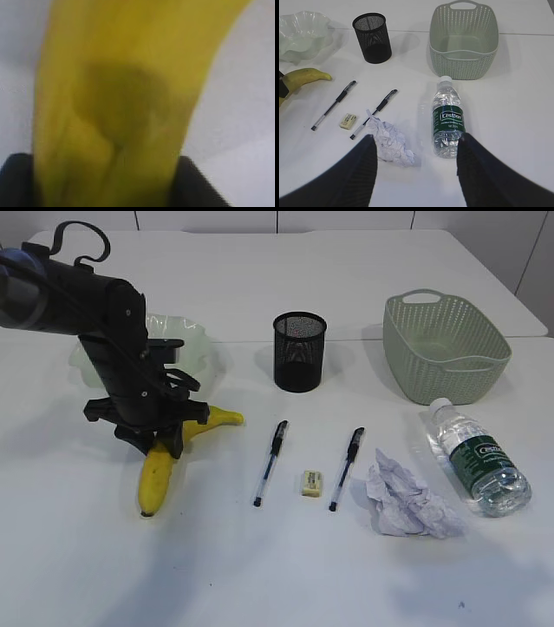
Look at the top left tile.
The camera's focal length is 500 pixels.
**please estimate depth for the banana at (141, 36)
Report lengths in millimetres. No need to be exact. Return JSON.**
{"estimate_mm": 84}

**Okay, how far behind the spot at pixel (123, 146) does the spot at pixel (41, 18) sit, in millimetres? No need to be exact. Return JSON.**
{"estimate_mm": 27}

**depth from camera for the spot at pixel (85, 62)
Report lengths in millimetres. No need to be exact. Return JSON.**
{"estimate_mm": 86}

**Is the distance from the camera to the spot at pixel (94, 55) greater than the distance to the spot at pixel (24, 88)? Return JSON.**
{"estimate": false}

